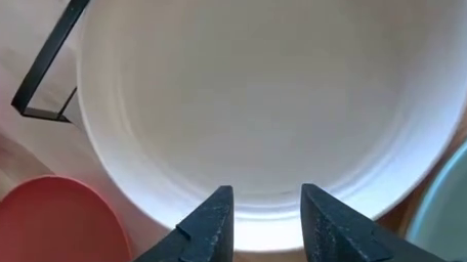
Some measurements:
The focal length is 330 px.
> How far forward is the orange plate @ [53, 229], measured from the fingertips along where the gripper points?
22.8 cm
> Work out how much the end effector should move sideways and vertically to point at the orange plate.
left: 22.5 cm, down: 17.6 cm
